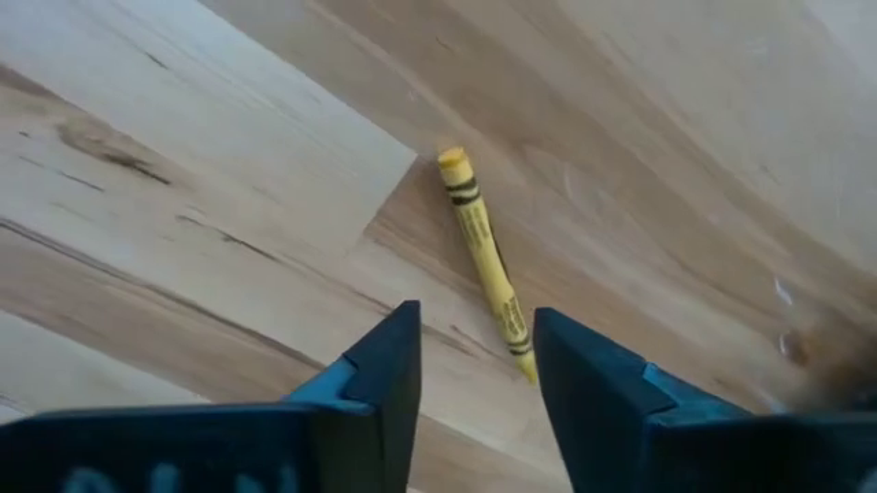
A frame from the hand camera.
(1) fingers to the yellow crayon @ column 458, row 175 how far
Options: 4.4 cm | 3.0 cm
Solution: 4.4 cm
